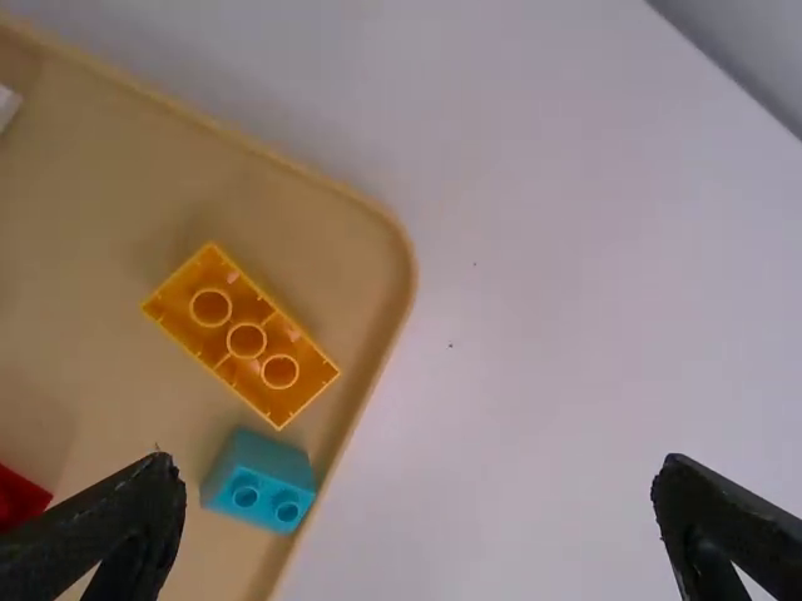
Hey, how wide's the teal block at [261, 478]?
Answer: Approx. 1.6 inches
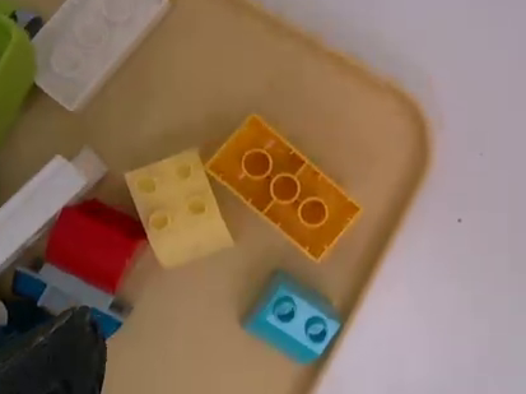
Hey, how wide's the teal brick at [294, 318]?
Answer: Approx. 1.4 inches
